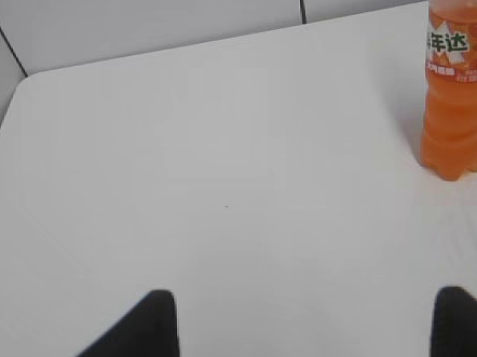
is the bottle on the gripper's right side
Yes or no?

Yes.

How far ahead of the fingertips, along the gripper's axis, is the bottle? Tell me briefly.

12.0 in forward.

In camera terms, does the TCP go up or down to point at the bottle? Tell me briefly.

The gripper should go up.

